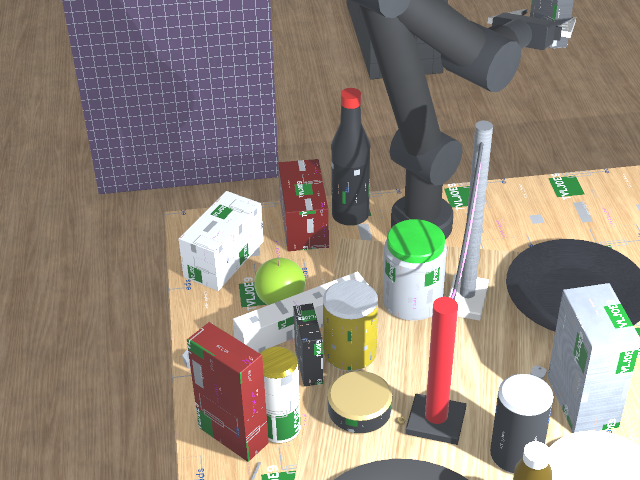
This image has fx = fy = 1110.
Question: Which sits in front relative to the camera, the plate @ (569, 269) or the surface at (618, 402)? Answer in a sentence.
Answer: Between the surface at (618, 402) and the plate @ (569, 269), the nearer to the camera turns out to be the surface at (618, 402).

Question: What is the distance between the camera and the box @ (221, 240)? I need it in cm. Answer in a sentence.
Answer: Relative to the camera, the box @ (221, 240) sits at a depth of 162cm.

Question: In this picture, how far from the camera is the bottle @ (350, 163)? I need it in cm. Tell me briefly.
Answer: Looking through the camera, the bottle @ (350, 163) is about 168cm away.

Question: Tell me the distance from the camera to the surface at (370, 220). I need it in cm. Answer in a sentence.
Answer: The distance between the lens and the surface at (370, 220) is 177cm.

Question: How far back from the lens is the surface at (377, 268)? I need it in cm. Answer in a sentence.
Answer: By my estimate, the surface at (377, 268) is 169cm from the camera.

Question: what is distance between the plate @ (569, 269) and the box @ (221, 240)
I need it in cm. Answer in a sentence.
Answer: The segment joining the plate @ (569, 269) and the box @ (221, 240) has a length of 53cm.

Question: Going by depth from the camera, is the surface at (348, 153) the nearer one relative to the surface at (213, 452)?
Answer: No.

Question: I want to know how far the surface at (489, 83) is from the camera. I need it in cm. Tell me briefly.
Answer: From the lens, the surface at (489, 83) is about 149cm away.

